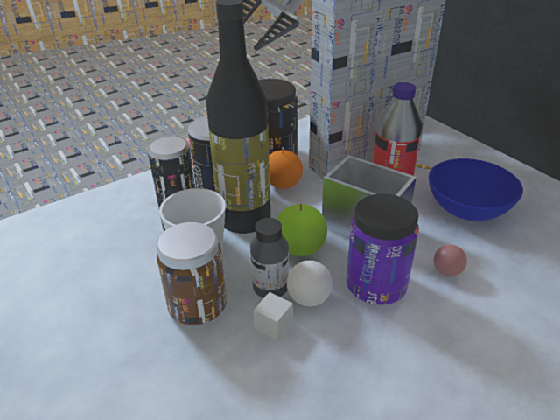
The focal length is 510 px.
Question: Distance, the ball at column 309, row 283 to the cube at column 273, row 316? Measure in cm. Digits only.
Answer: 5.5

Question: Distance, pixel column 206, row 128 to the bottle at column 399, row 131? Measure in cm. Digits only.
Answer: 27.2

Question: Distance, pixel column 30, row 367 to pixel column 283, row 390? Measure in cm. Digits only.
Answer: 27.1

Question: Distance, pixel column 303, row 149 to pixel column 327, row 6? Measure in cm. Digits only.
Answer: 28.3

